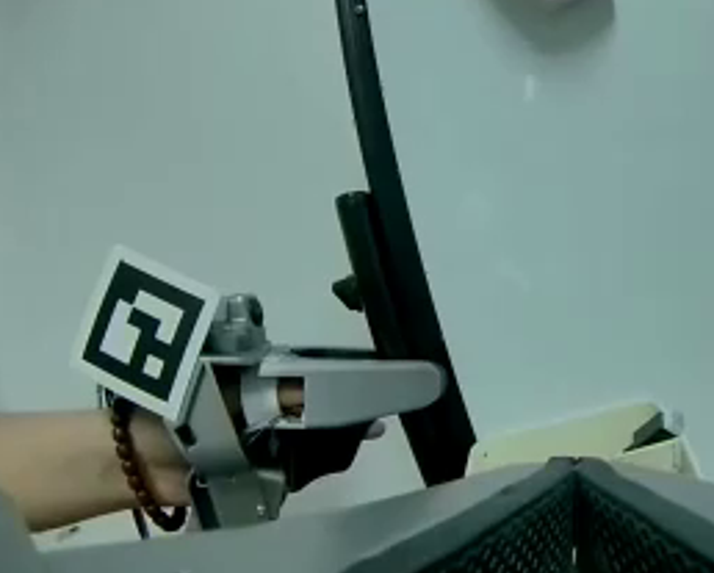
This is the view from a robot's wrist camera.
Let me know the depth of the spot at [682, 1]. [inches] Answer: Approximately 6.9 inches
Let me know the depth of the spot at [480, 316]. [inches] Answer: Approximately 9.8 inches
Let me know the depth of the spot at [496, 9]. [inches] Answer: Approximately 8.7 inches
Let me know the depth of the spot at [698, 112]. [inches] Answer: Approximately 7.1 inches
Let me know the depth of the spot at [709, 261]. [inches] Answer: Approximately 7.5 inches
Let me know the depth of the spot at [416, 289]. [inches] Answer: Approximately 10.1 inches
